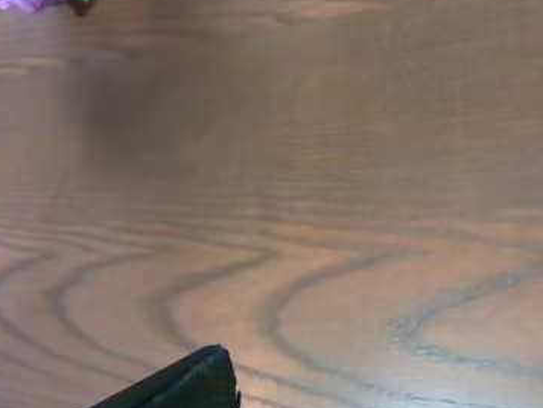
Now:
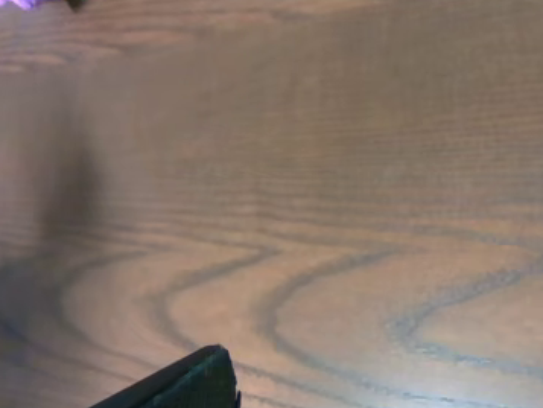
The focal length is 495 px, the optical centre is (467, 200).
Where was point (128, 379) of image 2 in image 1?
[130, 381]
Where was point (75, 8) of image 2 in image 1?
[79, 12]
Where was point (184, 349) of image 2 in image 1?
[186, 350]
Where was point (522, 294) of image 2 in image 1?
[523, 296]
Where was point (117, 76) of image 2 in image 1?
[120, 79]
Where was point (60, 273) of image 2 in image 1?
[62, 274]
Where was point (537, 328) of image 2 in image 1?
[538, 330]
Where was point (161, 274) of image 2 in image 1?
[164, 276]
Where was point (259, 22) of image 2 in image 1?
[262, 25]
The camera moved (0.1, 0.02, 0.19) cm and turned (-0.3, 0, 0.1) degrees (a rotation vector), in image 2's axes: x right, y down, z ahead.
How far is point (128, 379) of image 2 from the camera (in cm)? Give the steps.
Same point in image 1: (130, 381)
Lens distortion: small
Without the rotation = (130, 381) rotated by (0.3, 0, -0.1) degrees = (131, 379)
Shift in x = 131 - 128 = 3 px, too small to triangulate
Depth by eye ≈ 33.3 cm
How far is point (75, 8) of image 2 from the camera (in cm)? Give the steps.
Same point in image 1: (79, 12)
Lens distortion: small
Without the rotation = (79, 12) rotated by (0.3, 0, -0.1) degrees = (78, 10)
Shift in x = 78 - 75 = 3 px, too small to triangulate
Depth by eye ≈ 47.7 cm
